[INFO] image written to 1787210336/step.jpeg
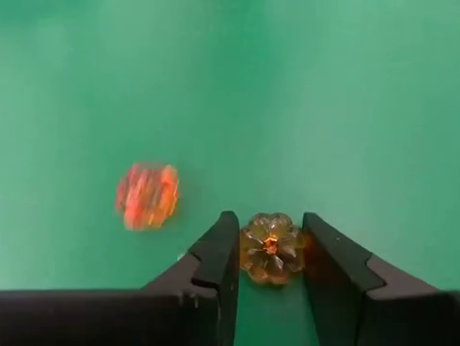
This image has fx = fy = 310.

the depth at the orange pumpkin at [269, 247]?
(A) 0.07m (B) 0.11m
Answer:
B
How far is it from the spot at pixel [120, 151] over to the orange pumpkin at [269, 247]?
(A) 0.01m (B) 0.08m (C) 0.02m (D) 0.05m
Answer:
B
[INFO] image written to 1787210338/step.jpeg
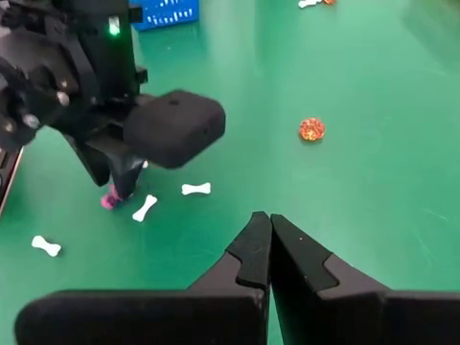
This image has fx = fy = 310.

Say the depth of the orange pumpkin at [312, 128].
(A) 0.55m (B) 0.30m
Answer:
B
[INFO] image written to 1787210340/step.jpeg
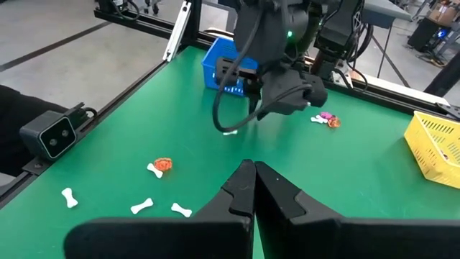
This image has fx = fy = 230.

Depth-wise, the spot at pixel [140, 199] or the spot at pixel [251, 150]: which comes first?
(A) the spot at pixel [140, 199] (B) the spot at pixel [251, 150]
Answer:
A
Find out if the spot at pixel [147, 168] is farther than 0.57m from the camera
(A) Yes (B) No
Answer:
B
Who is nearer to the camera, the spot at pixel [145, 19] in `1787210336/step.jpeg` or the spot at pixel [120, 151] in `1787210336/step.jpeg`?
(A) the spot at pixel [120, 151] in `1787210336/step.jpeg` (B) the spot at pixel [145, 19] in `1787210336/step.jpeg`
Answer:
A
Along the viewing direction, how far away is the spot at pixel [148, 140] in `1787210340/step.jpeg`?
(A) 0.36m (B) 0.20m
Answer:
A
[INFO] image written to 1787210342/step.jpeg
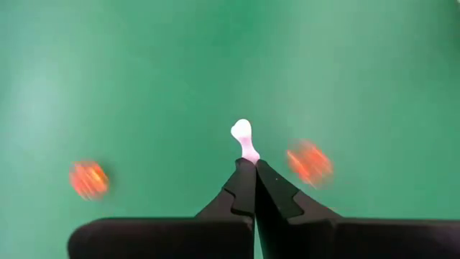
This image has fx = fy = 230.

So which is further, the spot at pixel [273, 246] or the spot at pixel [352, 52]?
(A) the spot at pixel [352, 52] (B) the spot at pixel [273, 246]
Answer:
A
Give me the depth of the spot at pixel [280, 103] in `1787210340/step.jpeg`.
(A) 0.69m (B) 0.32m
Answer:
B
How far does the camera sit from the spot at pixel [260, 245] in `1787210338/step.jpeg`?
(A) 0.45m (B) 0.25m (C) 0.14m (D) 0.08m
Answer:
D
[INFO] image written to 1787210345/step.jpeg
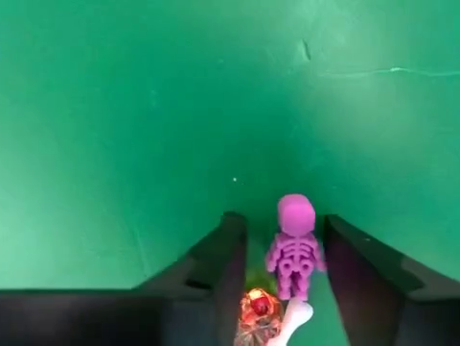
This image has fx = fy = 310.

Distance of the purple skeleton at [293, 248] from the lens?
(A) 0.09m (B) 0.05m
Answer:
A
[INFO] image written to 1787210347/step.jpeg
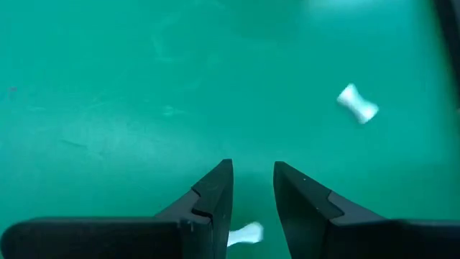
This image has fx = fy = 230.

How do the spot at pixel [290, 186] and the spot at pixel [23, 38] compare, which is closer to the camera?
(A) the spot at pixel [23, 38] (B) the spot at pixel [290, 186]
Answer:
B
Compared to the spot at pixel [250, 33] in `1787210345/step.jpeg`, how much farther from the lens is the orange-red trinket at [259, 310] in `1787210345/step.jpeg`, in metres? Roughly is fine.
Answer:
0.02m
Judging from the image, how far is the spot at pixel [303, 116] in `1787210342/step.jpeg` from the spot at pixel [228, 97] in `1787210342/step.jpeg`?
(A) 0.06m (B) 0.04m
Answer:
A
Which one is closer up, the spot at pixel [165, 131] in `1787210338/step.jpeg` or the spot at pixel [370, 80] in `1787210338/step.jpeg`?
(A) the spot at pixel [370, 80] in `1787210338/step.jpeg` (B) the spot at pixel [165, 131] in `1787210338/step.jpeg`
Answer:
B
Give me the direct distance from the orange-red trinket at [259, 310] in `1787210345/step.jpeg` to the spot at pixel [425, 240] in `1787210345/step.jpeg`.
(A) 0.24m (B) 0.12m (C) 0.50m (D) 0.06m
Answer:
D
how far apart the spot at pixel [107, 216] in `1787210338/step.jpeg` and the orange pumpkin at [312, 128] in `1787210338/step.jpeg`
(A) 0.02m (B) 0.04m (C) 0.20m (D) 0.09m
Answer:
C
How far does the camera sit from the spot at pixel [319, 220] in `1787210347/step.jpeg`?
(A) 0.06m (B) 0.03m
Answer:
A
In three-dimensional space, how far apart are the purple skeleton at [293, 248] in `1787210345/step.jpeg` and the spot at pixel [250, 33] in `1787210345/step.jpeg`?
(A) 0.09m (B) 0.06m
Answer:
B
